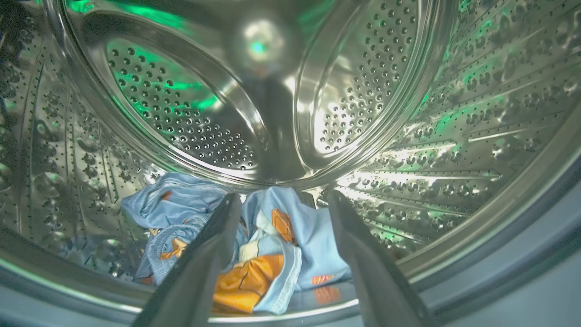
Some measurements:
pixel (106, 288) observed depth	15.3 centimetres.
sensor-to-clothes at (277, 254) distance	16.4 centimetres.
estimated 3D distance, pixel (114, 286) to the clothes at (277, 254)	12.1 centimetres.
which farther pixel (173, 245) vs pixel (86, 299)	Pixel (173, 245).
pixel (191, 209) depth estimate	22.6 centimetres.
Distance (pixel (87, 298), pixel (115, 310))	2.1 centimetres.
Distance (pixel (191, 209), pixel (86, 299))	10.3 centimetres.
